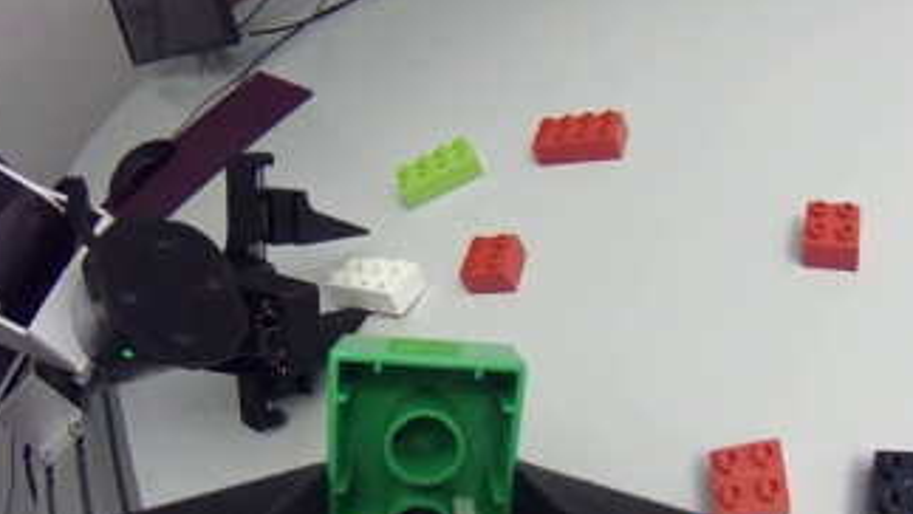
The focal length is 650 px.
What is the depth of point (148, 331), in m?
0.226
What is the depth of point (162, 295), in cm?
23.2
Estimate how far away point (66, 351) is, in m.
0.252
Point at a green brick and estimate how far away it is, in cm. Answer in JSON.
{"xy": [428, 512], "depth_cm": 11.1}
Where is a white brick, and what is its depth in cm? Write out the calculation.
Position in the image: (377, 281)
Edges: (317, 281), (422, 290)
Size in pixels = √((422 − 317)² + (290 − 281)²) = 105 px
Physical size ≈ 7.2 cm
Distance = focal length × physical size ÷ size in pixels = 650 × 7.2 ÷ 105 = 44.6 cm
